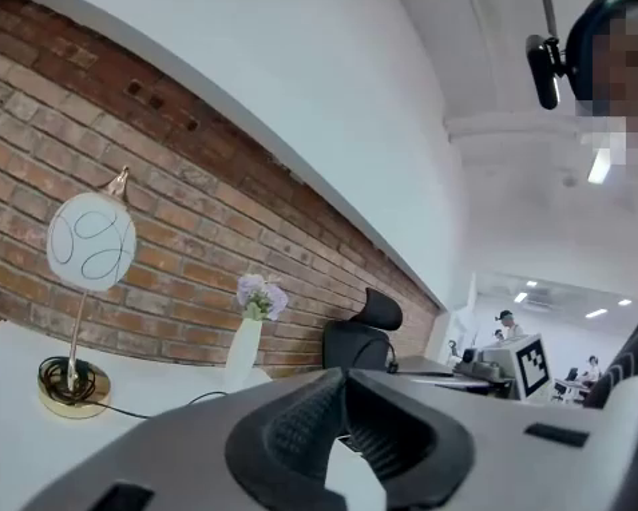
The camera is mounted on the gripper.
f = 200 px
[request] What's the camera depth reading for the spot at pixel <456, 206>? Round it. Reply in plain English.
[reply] From the lens, the spot at pixel <456, 206> is about 77 inches away.
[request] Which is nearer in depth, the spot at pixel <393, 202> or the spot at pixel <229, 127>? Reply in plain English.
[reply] The nearer to the camera, of the spot at pixel <393, 202> and the spot at pixel <229, 127>, is the spot at pixel <229, 127>.
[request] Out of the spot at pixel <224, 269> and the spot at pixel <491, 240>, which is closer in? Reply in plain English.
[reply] The nearer to the camera, of the spot at pixel <224, 269> and the spot at pixel <491, 240>, is the spot at pixel <224, 269>.
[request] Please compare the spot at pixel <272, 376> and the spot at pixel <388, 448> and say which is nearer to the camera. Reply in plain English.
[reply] Checking the spot at pixel <272, 376> against the spot at pixel <388, 448>, the one with less depth is the spot at pixel <388, 448>.
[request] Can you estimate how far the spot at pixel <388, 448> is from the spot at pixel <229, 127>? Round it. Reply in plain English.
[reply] The straight-line distance between the spot at pixel <229, 127> and the spot at pixel <388, 448> is 29 inches.
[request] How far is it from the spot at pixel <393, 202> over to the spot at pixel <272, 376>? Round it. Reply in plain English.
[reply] From the spot at pixel <393, 202> to the spot at pixel <272, 376> it is 38 inches.
